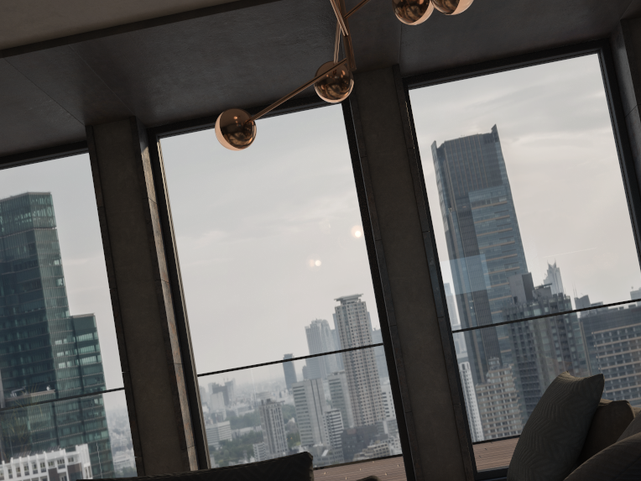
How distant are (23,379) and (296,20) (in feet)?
10.8

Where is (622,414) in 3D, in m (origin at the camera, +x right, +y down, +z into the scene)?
(0.96, 0.55, 2.30)

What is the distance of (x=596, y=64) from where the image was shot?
5578mm

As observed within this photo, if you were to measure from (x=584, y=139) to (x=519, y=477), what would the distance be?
352 cm

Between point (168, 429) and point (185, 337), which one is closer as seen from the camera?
point (168, 429)

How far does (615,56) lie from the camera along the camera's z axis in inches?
216

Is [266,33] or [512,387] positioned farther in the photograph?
[512,387]

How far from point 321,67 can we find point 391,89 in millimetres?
1838

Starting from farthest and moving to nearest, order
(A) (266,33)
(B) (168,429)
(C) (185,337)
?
(C) (185,337)
(B) (168,429)
(A) (266,33)

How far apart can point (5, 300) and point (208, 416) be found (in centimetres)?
180

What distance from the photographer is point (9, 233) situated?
5.71m

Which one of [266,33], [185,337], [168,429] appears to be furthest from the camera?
[185,337]

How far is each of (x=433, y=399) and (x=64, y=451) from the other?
109 inches

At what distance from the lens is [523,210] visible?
543 centimetres

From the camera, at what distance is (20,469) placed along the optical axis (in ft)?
17.7

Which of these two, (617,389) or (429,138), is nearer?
(617,389)

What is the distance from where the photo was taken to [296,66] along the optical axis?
16.9 feet

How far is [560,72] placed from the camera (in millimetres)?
5586

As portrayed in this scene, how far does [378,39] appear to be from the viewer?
195 inches

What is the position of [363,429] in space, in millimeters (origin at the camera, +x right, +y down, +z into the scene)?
(313, 1362, 5243)

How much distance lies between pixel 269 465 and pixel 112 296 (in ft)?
13.1

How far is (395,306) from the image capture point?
16.8ft

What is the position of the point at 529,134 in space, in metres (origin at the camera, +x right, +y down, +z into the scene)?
(1.52, -0.76, 5.53)
